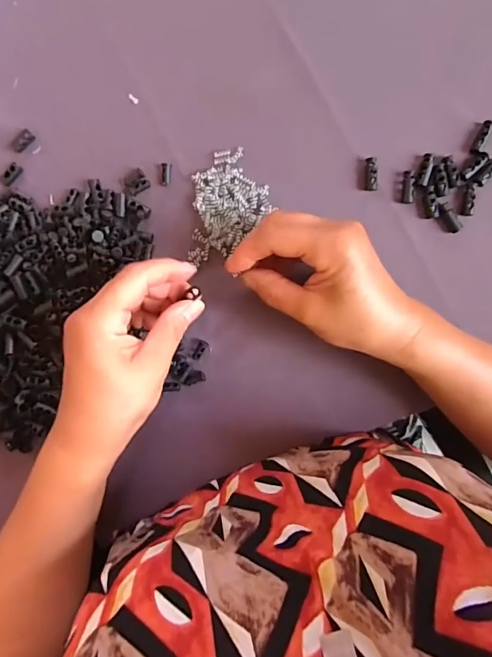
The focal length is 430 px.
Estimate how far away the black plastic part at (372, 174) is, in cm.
33.5
